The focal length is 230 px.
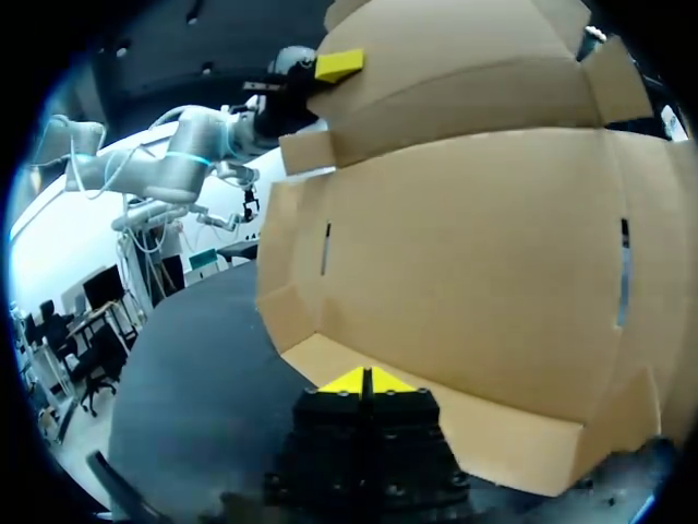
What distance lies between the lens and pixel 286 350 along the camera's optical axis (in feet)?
0.541

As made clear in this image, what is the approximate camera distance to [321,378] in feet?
0.431

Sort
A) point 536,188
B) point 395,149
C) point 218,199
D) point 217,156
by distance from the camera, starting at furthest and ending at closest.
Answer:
1. point 218,199
2. point 217,156
3. point 395,149
4. point 536,188

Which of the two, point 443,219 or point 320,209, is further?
point 320,209

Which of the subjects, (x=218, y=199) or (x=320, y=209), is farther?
(x=218, y=199)

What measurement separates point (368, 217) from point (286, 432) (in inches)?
5.34

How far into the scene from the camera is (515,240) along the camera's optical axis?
80 mm

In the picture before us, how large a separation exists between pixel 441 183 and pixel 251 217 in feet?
6.242

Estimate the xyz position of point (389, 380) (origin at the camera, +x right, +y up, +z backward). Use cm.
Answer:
(1.1, -4.5, -9.6)

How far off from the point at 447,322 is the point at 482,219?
52mm

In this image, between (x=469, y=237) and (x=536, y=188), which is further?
(x=469, y=237)

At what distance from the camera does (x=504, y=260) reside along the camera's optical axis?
0.276ft

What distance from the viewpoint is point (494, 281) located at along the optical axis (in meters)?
0.088

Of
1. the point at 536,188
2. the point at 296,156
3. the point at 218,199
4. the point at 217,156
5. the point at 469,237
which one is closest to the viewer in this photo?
the point at 536,188

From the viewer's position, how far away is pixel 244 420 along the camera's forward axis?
0.098m

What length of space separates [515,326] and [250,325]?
0.231 m

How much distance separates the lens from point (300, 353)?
0.161m

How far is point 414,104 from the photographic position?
10.4 centimetres

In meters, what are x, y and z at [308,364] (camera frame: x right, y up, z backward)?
(-0.040, -0.058, -0.148)

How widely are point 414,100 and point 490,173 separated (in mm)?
68

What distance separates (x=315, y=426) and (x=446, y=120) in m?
0.155

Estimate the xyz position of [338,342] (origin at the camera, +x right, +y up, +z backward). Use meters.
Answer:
(-0.020, -0.047, -0.169)

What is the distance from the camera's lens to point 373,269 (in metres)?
0.143
